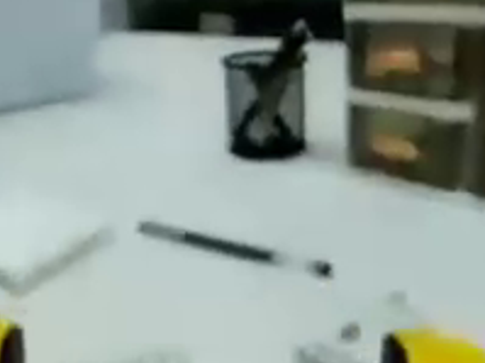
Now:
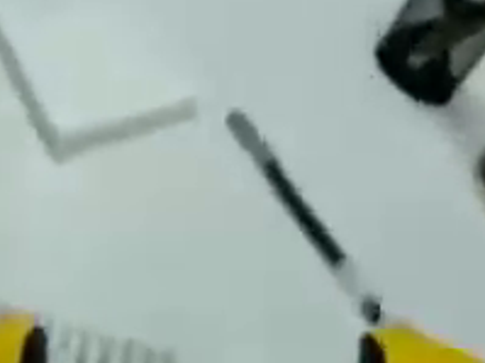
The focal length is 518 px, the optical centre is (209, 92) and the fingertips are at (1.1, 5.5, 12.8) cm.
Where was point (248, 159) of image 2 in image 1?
[167, 241]
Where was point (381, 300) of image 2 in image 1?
[327, 261]
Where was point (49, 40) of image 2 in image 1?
out of view
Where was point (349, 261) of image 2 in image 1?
[279, 252]
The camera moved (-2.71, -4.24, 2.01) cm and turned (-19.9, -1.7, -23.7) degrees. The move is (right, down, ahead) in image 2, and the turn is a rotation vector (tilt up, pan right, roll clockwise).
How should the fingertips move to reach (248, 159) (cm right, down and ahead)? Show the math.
Match in image 1: (167, 241)
Lens distortion: too large to triangulate
Estimated depth ~ 30.8 cm
Right of the camera = (x - centre x) * depth / focal length = (248 - 209) * 30.8 / 518 = 2.3 cm
Down from the camera = (y - centre y) * depth / focal length = (159 - 92) * 30.8 / 518 = 4.0 cm
From the fingertips = (right, down, depth) - fingertips = (2.3, 4.0, 30.8) - (1.1, 5.5, 12.8) = (1.2, -1.5, 18.0) cm
Would closing now pinch that exact spot? no
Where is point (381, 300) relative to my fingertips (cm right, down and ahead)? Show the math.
Match in image 1: (327, 261)
Lens distortion: too large to triangulate
Estimated depth ~ 24.4 cm
Right of the camera ~ 9.0 cm
Down from the camera ~ 10.9 cm
From the fingertips = (right, down, depth) - fingertips = (9.0, 10.9, 24.4) - (1.1, 5.5, 12.8) = (7.9, 5.4, 11.6) cm
Would closing now pinch that exact spot? no
